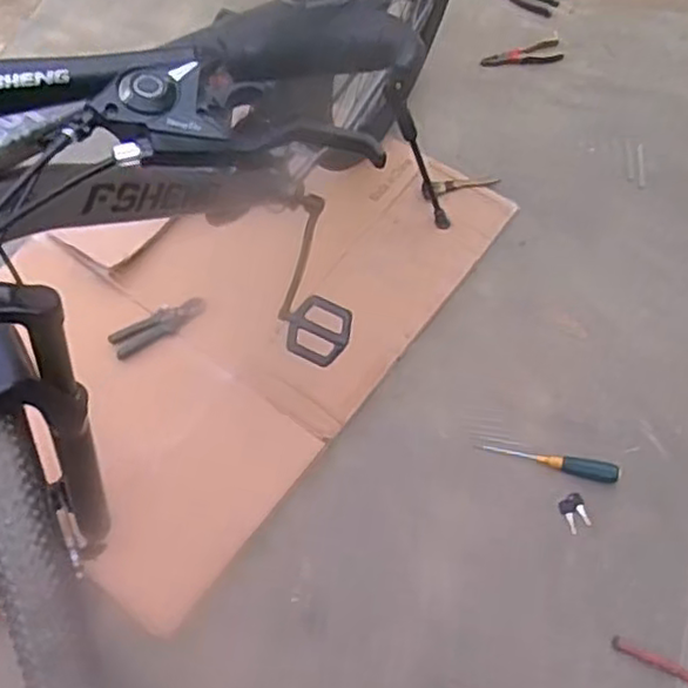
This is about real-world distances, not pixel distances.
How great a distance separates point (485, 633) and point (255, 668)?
0.341m

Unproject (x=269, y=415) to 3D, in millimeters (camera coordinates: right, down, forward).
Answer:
(-123, 117, 1216)

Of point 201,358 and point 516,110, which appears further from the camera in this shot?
point 516,110

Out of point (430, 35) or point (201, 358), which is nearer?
point (201, 358)

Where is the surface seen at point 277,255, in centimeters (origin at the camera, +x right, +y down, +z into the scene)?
(-11.2, -14.9, 124.4)

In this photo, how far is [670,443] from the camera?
114.8 cm

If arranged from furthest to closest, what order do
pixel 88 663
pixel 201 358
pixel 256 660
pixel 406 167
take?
pixel 406 167
pixel 201 358
pixel 256 660
pixel 88 663

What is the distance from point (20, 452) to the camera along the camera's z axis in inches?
24.11

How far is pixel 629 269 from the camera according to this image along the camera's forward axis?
1272mm

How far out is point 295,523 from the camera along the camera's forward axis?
116.1cm

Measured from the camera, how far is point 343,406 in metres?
1.205

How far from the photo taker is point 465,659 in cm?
105.3

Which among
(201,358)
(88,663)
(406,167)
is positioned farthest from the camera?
(406,167)

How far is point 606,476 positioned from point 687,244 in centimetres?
46.3

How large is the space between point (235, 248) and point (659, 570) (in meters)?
0.837

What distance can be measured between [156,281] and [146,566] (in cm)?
48.4

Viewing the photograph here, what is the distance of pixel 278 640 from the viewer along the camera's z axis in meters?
1.101

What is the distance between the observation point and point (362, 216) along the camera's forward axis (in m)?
1.339

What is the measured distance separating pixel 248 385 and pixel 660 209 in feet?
2.632

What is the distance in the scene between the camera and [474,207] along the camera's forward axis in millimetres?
1356

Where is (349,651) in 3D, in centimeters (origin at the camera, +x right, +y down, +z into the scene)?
(0.8, 45.0, 108.0)

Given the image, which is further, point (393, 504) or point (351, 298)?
point (351, 298)

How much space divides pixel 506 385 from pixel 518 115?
0.583m
